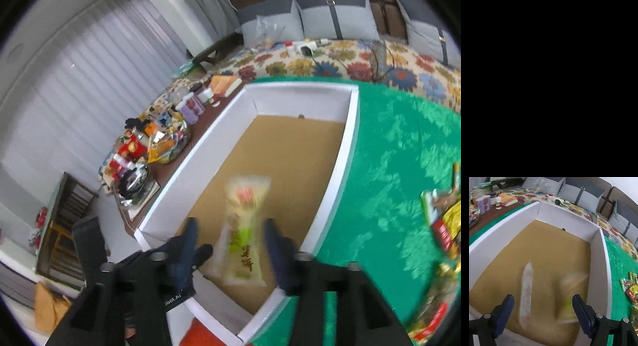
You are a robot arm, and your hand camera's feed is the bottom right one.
If you stretched a string from the white box at (606, 262) straight to pixel (610, 285), how long would it be? Answer in cm. Answer: 7.5
am i right that pixel (529, 184) is further from camera than the white box at (606, 262)
True or false? Answer: True
Estimate how far pixel (483, 236) lies from pixel (529, 184) in the physical scene. Answer in cm. Answer: 131.1
Say which is more distant from the camera: pixel (504, 192) or pixel (558, 268). Answer: pixel (504, 192)
Which is the closer of the two, pixel (511, 318) or pixel (615, 209)? Answer: pixel (511, 318)
How far away does pixel (483, 236) sit from the point where this was shot? Answer in cm. Answer: 17.5
